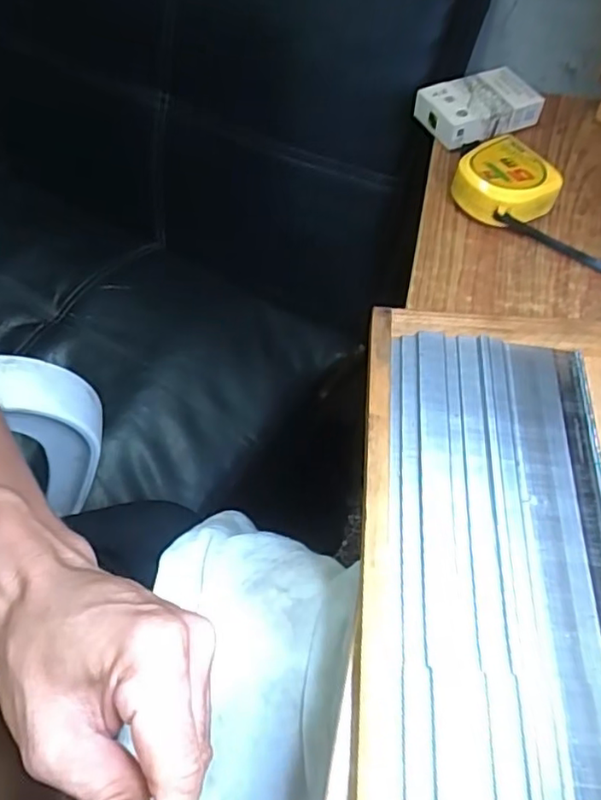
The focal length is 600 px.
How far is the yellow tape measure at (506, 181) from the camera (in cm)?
43.9
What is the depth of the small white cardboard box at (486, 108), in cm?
49.6
